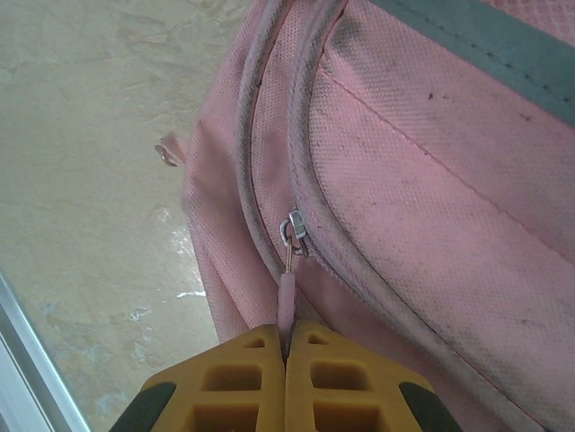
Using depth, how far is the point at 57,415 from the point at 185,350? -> 7.5 centimeters
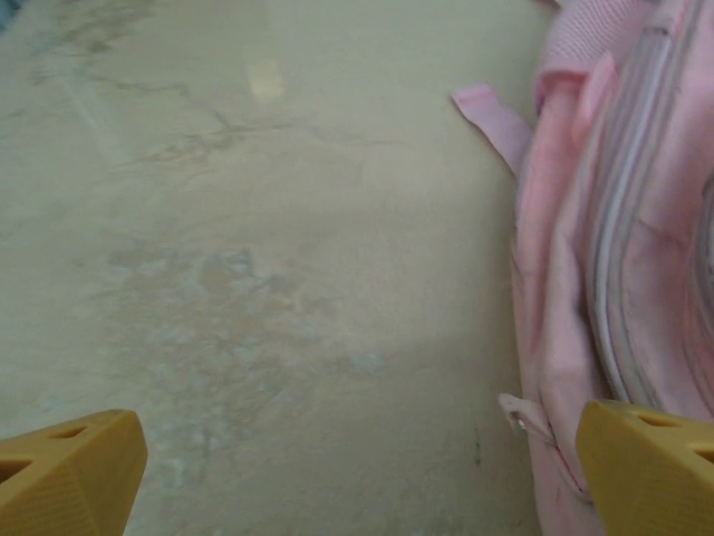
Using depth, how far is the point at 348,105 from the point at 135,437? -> 22.9 centimeters
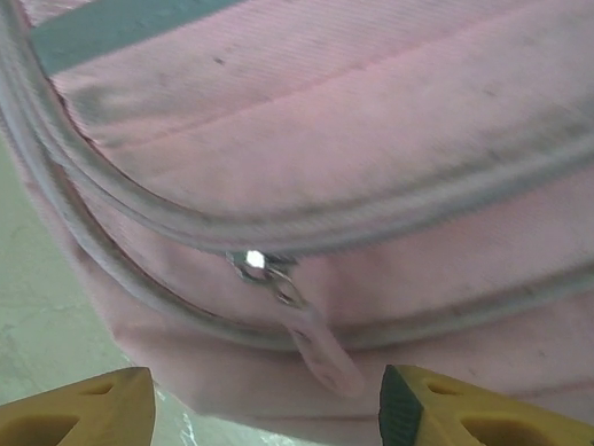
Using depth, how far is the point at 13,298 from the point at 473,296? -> 21.6 centimeters
